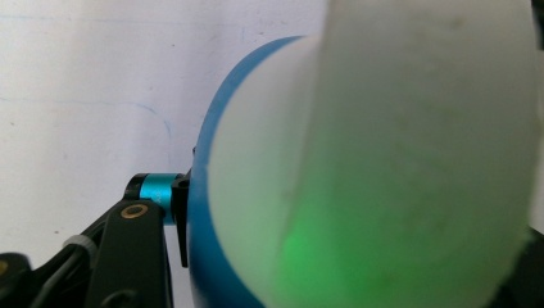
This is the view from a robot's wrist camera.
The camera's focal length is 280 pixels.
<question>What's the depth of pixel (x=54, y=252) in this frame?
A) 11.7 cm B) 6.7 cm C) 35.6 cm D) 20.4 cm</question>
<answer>D</answer>
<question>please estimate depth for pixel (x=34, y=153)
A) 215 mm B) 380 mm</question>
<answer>A</answer>
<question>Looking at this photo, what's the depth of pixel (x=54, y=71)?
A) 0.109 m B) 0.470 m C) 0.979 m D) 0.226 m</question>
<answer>D</answer>
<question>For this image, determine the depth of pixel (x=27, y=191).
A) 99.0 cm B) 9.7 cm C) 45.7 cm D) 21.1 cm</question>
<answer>D</answer>
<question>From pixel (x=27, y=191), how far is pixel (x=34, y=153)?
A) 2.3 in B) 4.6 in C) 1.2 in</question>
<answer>C</answer>
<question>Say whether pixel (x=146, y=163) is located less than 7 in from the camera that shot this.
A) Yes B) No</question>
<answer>B</answer>
